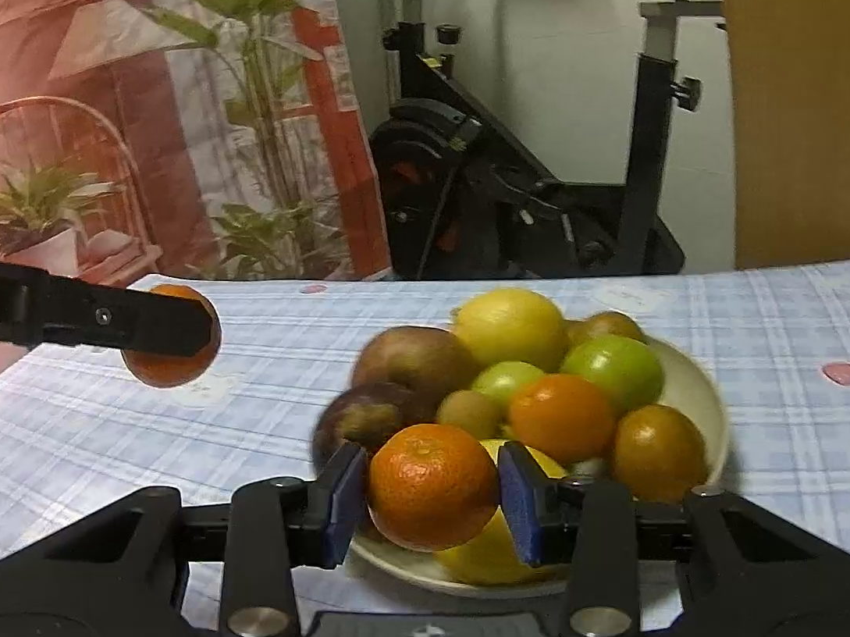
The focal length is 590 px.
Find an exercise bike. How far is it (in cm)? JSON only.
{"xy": [434, 140], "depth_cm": 115.8}
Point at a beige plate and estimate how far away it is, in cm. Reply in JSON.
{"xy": [690, 389], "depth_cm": 26.1}
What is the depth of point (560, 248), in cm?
106.0
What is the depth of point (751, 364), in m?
0.30
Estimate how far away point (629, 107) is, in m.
1.12
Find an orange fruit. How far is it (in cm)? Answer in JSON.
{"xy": [434, 492], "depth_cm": 12.2}
